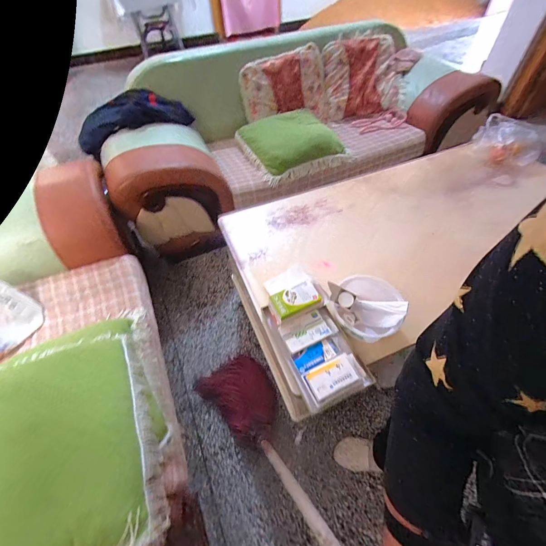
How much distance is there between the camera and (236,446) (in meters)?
1.021

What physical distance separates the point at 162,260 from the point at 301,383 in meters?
1.112

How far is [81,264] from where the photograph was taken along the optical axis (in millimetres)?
1119

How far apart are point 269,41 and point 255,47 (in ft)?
0.265

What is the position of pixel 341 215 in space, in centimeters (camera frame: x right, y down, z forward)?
(26.9, -22.6, 109.0)

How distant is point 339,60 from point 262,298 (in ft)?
5.898

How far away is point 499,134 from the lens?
3.932ft

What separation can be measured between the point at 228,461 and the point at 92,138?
1.606 metres

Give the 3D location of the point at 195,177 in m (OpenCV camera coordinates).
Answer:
(-0.347, -0.426, 1.250)

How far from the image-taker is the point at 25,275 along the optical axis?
1013 millimetres

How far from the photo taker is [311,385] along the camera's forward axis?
64.0cm

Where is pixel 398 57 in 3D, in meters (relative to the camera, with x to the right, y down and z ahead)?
(0.855, -1.462, 1.895)

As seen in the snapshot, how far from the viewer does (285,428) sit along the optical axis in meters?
1.049

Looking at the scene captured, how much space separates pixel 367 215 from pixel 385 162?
76.1 centimetres

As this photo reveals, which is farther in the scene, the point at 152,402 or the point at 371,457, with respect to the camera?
the point at 371,457

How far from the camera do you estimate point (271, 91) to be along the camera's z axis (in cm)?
169.9

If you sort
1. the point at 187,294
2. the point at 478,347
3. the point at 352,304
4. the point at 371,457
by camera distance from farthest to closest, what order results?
the point at 187,294 → the point at 371,457 → the point at 352,304 → the point at 478,347

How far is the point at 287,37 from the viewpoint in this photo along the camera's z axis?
1598 millimetres

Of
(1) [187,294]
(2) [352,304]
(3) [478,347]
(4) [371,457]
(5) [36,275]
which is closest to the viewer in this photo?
(3) [478,347]

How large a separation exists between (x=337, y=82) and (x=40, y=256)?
1.882m

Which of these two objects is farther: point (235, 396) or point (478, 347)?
point (235, 396)

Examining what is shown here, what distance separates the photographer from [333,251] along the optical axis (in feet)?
3.356
